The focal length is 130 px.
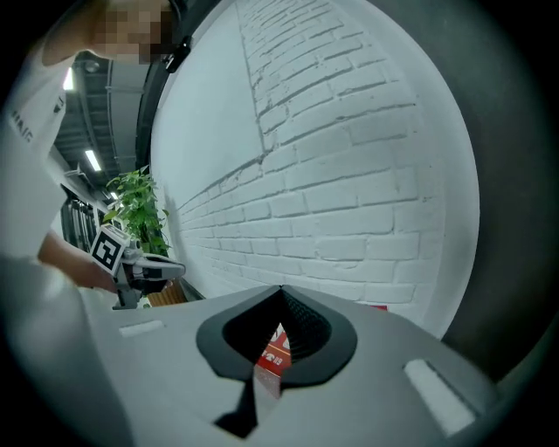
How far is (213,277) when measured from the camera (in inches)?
31.76

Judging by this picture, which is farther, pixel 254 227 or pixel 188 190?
pixel 188 190

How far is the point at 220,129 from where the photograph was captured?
0.441m

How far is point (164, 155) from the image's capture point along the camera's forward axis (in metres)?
1.051

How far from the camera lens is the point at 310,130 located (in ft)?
0.882

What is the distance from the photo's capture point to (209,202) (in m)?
0.603

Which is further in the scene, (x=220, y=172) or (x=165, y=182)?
(x=165, y=182)

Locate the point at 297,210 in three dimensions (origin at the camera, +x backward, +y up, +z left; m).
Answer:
(-0.339, 0.028, -0.043)

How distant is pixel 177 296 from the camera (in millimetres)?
1076

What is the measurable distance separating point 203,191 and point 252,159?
40.0cm

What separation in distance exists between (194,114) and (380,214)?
971 mm

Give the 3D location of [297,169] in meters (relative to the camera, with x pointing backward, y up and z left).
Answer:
(-0.313, 0.129, -0.041)

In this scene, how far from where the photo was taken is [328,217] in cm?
29.4

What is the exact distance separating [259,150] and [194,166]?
513mm

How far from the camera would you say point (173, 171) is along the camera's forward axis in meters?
0.899

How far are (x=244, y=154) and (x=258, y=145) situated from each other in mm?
69

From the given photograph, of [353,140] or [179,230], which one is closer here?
[353,140]

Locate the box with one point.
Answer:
(272, 358)
